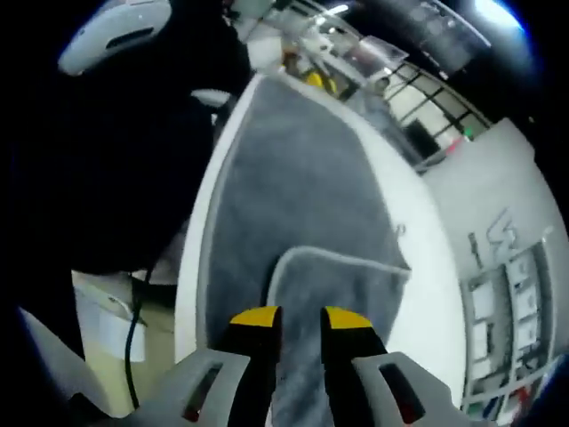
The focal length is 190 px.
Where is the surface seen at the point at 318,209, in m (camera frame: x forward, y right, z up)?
(0.232, 0.027, 0.014)

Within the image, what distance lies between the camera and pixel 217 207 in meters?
0.153

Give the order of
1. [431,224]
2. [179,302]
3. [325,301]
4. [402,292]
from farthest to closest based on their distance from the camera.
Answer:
[431,224]
[402,292]
[325,301]
[179,302]

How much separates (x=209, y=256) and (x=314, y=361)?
0.130 metres

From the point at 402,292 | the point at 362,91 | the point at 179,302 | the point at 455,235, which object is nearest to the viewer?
the point at 179,302

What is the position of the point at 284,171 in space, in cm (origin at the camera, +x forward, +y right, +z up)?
(22.6, -1.5, 6.1)

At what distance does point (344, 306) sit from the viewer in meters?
0.187

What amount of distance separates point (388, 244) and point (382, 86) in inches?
130.64

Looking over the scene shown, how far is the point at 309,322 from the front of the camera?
155mm

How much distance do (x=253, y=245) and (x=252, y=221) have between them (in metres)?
0.023

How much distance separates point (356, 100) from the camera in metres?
2.359

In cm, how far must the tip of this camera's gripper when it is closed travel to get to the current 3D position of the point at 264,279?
4.4

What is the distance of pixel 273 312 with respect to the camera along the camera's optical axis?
9.3cm

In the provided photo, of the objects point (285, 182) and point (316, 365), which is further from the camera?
point (285, 182)

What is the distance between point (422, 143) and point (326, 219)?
12.805 feet

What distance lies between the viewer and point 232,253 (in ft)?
0.472

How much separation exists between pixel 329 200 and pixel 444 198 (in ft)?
9.417

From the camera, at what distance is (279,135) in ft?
0.849

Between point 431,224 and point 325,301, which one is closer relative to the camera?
point 325,301

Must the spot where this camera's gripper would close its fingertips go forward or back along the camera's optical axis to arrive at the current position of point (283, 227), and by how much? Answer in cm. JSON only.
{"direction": "forward", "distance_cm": 6.0}

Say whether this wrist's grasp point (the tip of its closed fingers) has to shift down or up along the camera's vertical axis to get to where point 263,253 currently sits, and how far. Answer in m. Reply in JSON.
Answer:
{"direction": "up", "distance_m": 0.027}

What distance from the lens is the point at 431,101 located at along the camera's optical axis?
285.1 centimetres

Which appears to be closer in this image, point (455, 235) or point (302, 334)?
point (302, 334)

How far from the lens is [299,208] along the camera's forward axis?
213 millimetres

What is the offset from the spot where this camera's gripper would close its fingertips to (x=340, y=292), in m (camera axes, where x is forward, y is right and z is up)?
(0.066, 0.037, -0.023)

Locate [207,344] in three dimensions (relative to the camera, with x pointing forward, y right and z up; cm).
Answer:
(9.9, -6.1, -8.5)

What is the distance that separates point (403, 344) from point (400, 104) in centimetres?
518.8
